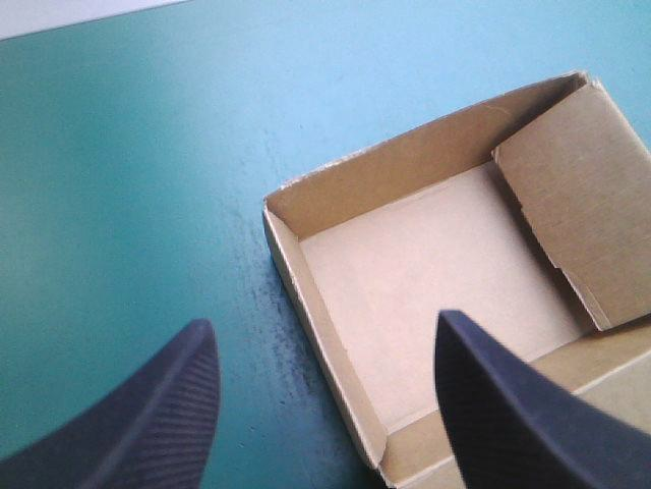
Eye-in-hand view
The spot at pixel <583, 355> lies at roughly 37.7 cm from the camera.
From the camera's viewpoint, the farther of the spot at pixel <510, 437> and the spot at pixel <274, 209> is the spot at pixel <274, 209>.
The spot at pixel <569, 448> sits 6.5 cm from the camera.
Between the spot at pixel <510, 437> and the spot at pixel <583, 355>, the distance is 34.8 cm.
